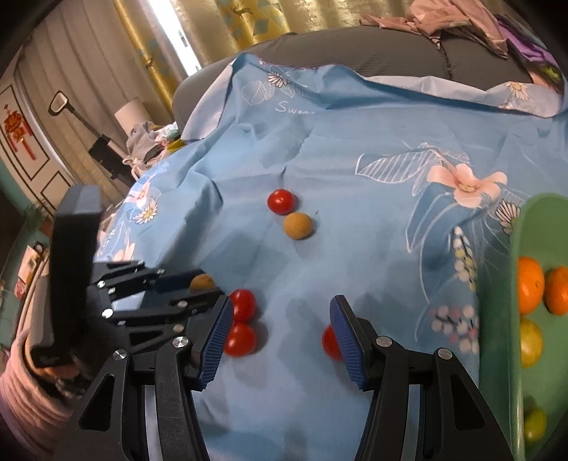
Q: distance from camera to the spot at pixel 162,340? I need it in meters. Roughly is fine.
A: It's roughly 0.11m from the lens.
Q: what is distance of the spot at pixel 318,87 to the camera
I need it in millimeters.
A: That's 357mm.
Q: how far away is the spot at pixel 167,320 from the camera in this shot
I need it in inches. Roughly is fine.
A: That's 5in.
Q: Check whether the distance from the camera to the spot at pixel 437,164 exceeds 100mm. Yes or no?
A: Yes.
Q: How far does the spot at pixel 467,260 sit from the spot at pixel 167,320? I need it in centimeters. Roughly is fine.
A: That's roughly 22cm.
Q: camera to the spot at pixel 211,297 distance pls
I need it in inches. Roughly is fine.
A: It's 7in away.
